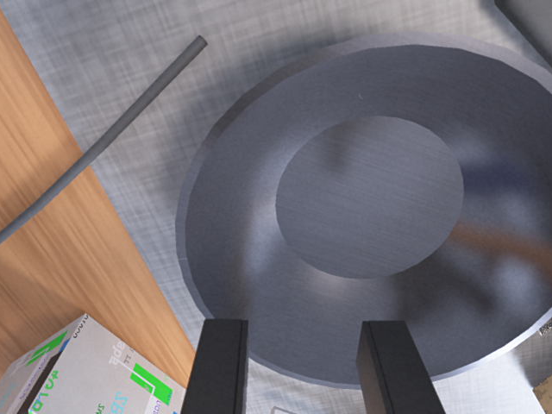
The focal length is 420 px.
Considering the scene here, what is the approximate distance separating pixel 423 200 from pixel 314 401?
0.424 feet

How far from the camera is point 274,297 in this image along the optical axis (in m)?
0.17

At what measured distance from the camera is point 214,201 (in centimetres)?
13.6

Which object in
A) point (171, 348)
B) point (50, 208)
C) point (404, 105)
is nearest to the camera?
point (404, 105)

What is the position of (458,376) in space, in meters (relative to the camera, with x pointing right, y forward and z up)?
(0.091, 0.208, -0.085)

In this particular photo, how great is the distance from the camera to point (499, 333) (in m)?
0.15

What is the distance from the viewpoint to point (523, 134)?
0.12 m

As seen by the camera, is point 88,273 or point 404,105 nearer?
point 404,105

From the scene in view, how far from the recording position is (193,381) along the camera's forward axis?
0.09 metres

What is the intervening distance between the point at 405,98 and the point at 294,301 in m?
0.09

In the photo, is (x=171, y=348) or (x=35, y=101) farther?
(x=171, y=348)

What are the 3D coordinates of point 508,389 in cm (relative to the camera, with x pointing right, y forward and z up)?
(11.8, 21.2, -9.3)

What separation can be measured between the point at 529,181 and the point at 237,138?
0.10m

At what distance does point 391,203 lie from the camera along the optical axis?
156 millimetres

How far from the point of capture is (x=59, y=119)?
149 millimetres

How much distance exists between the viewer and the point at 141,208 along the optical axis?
0.541 ft

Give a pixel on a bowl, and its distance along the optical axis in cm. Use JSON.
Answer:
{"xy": [393, 204], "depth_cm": 15.6}

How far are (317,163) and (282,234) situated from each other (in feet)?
0.11
